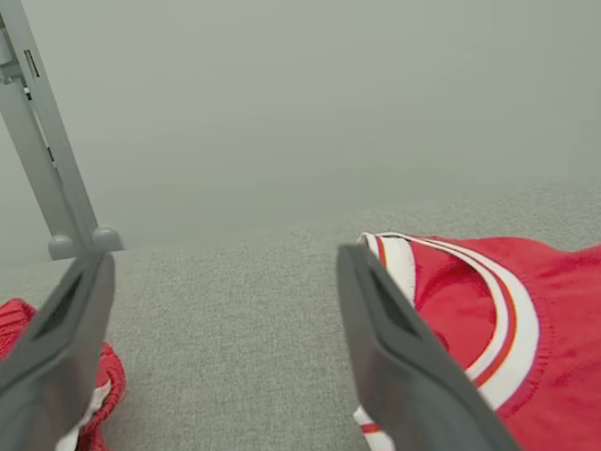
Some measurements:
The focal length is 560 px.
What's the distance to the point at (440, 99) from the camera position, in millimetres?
Looks like 744 millimetres.
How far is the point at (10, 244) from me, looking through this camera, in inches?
30.3 inches from the camera.
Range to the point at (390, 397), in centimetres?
Estimated at 8.4 centimetres.
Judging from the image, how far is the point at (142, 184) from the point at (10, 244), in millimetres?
It's about 226 millimetres.
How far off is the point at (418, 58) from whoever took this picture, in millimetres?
Approximately 717 millimetres.
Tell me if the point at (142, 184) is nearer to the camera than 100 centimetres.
Yes.
